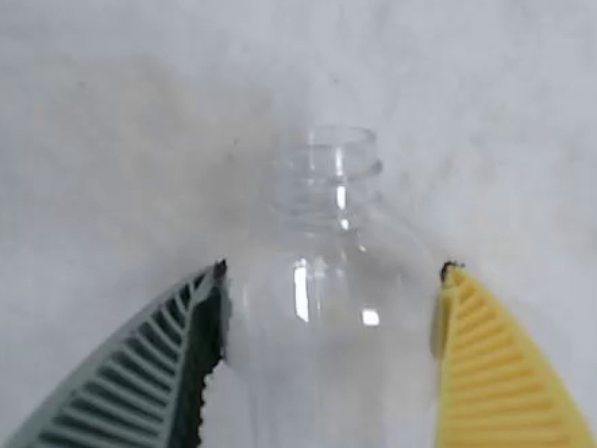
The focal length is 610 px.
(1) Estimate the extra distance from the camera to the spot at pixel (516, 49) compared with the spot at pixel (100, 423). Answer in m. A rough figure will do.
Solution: 0.04 m
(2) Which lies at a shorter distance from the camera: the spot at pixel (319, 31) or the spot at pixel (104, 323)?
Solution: the spot at pixel (319, 31)
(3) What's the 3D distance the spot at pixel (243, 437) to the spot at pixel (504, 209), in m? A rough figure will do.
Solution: 0.08 m
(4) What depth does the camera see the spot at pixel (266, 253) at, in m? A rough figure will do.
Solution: 0.13 m
